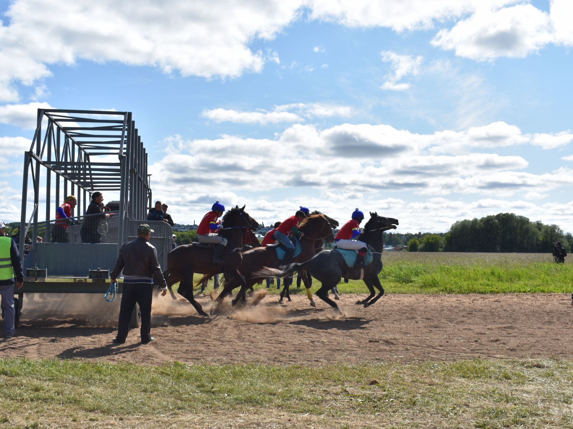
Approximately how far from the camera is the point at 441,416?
5.09 metres

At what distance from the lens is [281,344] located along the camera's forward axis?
349 inches

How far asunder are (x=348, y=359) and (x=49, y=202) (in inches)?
303

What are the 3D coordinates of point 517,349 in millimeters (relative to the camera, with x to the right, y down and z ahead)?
(3385, 1980, 8435)

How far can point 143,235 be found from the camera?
30.1 feet

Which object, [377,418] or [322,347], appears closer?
[377,418]

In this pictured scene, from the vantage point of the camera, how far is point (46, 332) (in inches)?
394

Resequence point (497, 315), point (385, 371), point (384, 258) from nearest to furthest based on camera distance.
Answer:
point (385, 371)
point (497, 315)
point (384, 258)

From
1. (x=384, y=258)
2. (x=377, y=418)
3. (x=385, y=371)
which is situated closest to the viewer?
(x=377, y=418)

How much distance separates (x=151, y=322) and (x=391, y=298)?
741cm

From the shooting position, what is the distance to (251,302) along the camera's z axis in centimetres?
1399

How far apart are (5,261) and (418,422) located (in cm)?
721

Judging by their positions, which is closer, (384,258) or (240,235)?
(240,235)

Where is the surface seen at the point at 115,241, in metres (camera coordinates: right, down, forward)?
(-3.38, 0.53, 11.48)

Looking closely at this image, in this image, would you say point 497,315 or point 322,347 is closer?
point 322,347

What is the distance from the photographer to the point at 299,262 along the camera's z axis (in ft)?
44.9

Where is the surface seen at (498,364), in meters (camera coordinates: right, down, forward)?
(2.65, 1.88, 7.18)

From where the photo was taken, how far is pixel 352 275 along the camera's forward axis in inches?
513

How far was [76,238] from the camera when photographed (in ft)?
40.5

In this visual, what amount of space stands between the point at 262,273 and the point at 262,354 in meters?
5.05

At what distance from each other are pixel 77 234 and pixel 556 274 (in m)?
17.4

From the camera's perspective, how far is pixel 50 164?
11.1 m

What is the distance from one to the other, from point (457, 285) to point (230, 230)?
31.3 feet
